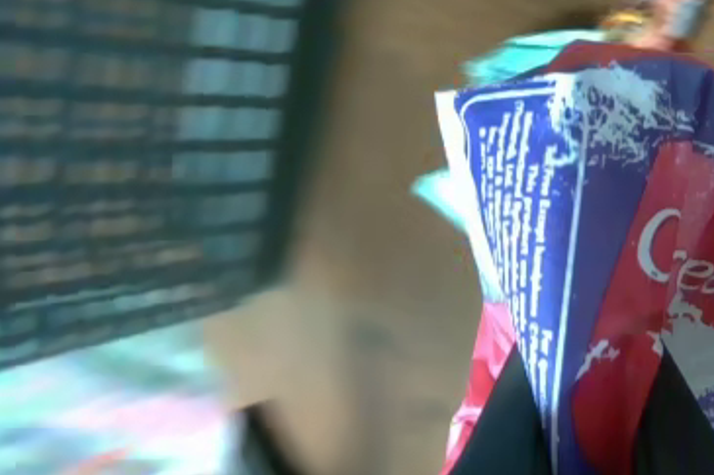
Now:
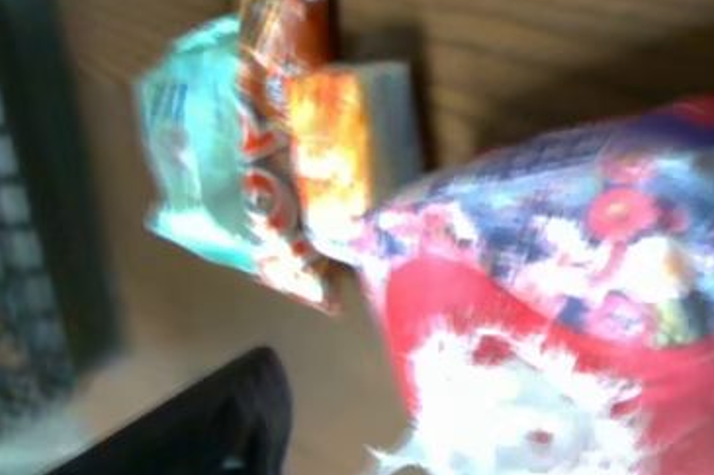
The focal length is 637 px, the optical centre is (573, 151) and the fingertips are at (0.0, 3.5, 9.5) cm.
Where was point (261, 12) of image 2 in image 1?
[627, 35]
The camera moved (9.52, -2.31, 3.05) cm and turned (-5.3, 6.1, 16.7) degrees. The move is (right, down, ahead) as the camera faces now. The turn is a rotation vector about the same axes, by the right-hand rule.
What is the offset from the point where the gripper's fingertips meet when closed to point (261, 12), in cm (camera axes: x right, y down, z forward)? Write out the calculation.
In image 1: (627, 35)
Lens distortion: small
Corrected for the turn = (627, 35) rotated by (5.3, -6.1, -16.7) degrees = (515, -27)
Parallax in x = 515 - 261 = 254 px
Pixels from centre = 515 - 573 = -58 px
Depth = (focal length × move right - pixels from centre × move ahead) / parallax = (637 × 9.52 - (-58) × 3.05) / 254 = (6064.24 - (-176.9)) / 254 = 6241.14 / 254 = 24.6 cm
Right of the camera ≈ -12.2 cm
Down from the camera ≈ -5.4 cm
Offset = (right, down, depth) - fingertips = (-12.2, -5.4, 24.6) - (0.0, 3.5, 9.5) = (-12.2, -8.9, 15.1) cm
If I closed now, would that point be between the fingertips? no
